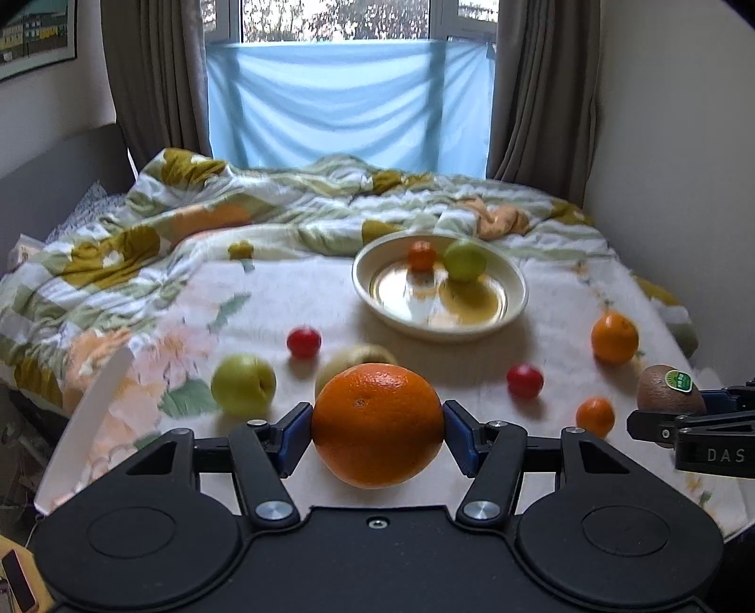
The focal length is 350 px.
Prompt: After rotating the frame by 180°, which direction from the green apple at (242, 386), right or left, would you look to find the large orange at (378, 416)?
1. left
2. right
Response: 1

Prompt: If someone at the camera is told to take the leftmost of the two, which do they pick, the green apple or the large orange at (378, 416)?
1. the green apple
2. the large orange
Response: 1

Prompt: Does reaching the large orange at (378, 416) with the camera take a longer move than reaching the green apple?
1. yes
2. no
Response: 2

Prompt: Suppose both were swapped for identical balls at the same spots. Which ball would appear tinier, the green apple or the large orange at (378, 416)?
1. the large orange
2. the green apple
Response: 2

